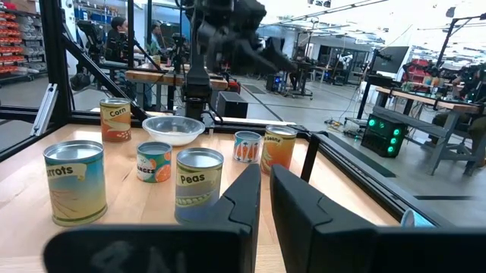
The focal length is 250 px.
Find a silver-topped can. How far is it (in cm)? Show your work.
Pixel: (245, 151)
Endpoints: (245, 162), (248, 131)
Span in the image = √((248 − 245)² + (162 − 131)²) = 31 px
True span ≈ 7.8 cm
Depth = focal length × true span / span in the image = 250 × 7.8 / 31 = 62.9 cm
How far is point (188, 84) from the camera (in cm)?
69.3
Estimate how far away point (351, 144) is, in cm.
355.6
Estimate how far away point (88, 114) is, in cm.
71.7
